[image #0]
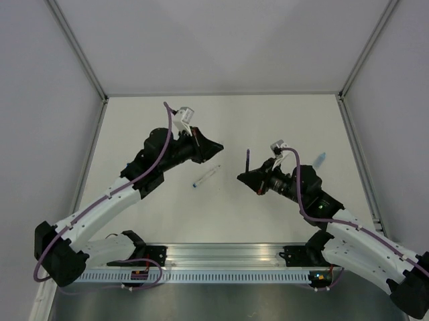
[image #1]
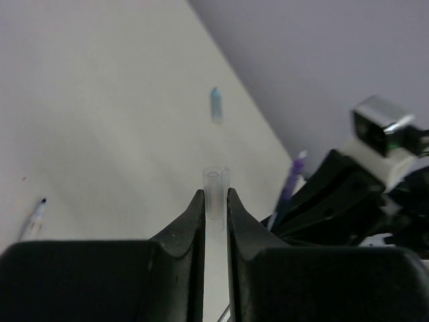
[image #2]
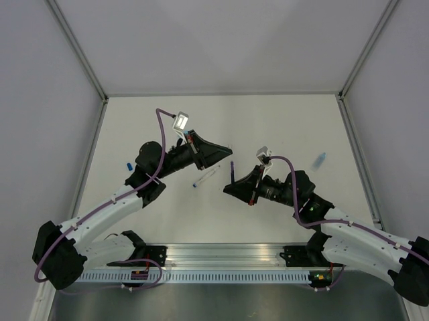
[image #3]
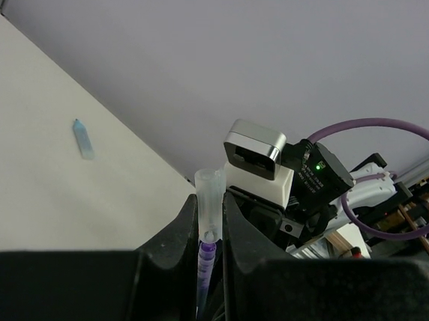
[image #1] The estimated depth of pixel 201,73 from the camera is 66.4 cm.
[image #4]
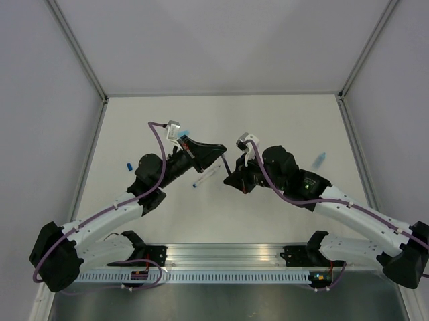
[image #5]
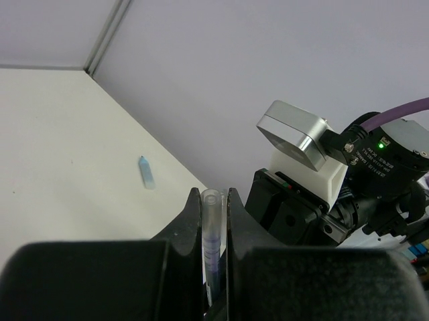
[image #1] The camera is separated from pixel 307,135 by 75.6 cm.
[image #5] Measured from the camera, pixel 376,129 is 19.4 cm away.
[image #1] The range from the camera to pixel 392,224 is 25.1 cm.
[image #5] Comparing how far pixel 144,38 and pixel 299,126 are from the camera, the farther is pixel 144,38.
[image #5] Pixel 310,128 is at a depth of 15.3 cm.
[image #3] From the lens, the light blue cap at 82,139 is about 59.2 cm away.
